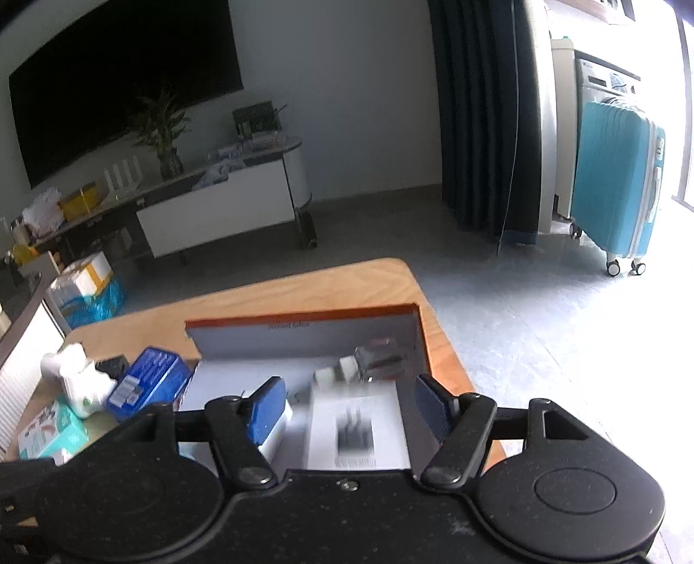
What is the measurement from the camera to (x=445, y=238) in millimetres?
1219

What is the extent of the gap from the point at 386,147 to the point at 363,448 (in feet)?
4.820

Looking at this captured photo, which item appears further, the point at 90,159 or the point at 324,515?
the point at 90,159

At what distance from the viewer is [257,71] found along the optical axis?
3.590 feet

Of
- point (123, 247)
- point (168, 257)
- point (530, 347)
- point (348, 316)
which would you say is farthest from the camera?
point (168, 257)

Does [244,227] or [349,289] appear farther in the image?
[244,227]

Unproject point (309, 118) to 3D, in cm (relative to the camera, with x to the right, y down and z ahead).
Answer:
(-17.9, -82.9, 126.4)

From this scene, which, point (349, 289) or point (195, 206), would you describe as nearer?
point (349, 289)

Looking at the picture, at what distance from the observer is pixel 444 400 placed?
0.329 ft

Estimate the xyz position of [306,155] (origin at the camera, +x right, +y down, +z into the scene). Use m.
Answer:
(-0.196, -0.685, 1.374)

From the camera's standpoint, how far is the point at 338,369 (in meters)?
0.242

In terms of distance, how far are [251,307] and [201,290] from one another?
3.035ft

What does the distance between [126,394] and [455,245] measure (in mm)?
1144

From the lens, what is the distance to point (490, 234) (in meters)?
1.113

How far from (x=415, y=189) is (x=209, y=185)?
969 millimetres

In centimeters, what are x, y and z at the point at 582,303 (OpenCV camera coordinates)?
(71.9, -0.3, 81.0)

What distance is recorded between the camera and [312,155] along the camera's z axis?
1.379 m

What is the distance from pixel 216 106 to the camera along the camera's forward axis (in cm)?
115.2

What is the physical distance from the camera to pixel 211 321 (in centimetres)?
28.7

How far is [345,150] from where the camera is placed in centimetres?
138.2

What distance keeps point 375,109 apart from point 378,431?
4.730 ft

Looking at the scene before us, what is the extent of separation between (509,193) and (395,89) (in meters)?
0.732

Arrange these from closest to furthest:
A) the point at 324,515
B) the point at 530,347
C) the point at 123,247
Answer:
the point at 324,515
the point at 530,347
the point at 123,247
